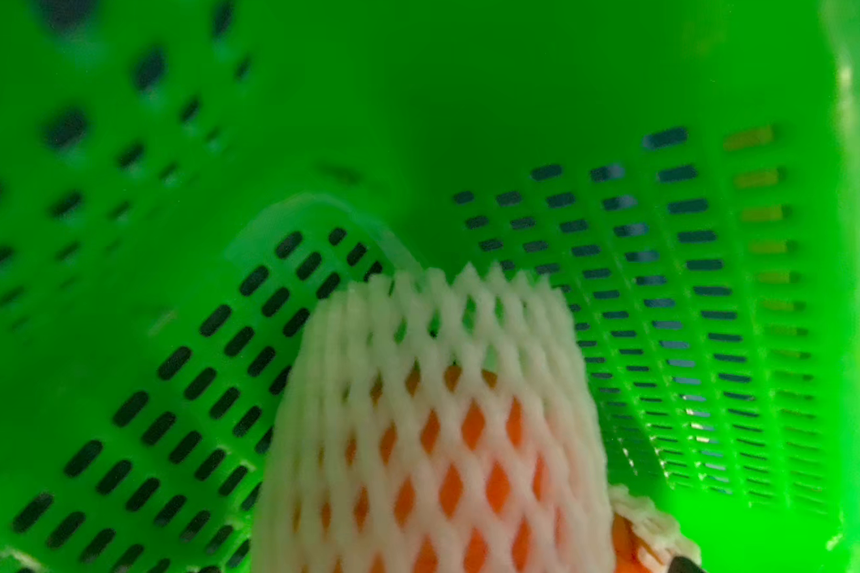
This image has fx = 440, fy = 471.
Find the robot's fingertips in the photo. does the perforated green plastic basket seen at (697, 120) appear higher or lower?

higher

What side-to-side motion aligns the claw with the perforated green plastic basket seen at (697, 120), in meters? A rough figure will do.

0.04 m right

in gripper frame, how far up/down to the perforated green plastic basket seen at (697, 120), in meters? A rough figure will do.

0.08 m up

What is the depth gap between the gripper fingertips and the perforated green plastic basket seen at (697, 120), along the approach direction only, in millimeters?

14 mm

